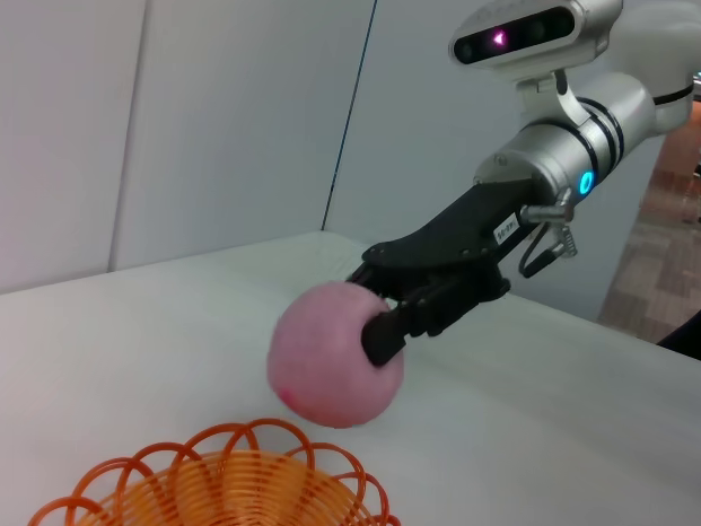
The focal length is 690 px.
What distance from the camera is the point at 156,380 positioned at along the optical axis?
0.44 m

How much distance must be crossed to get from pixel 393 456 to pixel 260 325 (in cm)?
18.9

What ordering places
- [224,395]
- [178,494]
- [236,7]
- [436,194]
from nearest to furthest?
[178,494]
[224,395]
[236,7]
[436,194]

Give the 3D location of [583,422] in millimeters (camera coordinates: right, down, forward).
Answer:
(176, 122, 528)

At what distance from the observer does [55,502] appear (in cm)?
26.2

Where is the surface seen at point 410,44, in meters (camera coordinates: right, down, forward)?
(0.070, -0.258, 0.815)

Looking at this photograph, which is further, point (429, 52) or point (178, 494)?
point (429, 52)

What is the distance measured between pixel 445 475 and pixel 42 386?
24.5 cm

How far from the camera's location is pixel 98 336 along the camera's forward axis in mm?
482

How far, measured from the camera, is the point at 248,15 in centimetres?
63.0

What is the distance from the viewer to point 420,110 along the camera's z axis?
825mm

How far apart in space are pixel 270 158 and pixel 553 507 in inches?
18.42

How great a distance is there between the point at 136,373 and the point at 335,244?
1.440 feet

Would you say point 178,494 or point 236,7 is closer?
point 178,494

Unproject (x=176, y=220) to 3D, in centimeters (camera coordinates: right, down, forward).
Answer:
(-16.4, -4.0, 64.8)

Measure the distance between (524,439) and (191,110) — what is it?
38.8 cm

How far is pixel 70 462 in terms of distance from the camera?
34.8 centimetres

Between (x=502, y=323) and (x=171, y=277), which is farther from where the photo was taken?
(x=502, y=323)

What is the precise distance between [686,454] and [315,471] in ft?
1.07

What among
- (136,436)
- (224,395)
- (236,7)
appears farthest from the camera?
(236,7)

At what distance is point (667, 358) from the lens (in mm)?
723

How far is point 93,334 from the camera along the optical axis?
1.588ft

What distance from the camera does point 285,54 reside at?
0.70 meters
